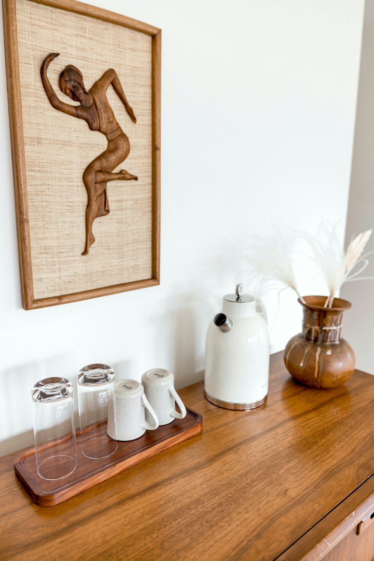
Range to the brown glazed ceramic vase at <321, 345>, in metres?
1.393m
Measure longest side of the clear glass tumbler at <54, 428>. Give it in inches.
7.0in
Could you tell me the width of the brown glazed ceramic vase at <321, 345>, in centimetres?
14.7cm
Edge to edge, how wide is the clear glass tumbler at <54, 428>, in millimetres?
72mm
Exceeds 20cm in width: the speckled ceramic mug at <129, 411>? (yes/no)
no
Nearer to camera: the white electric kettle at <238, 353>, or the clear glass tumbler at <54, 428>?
the clear glass tumbler
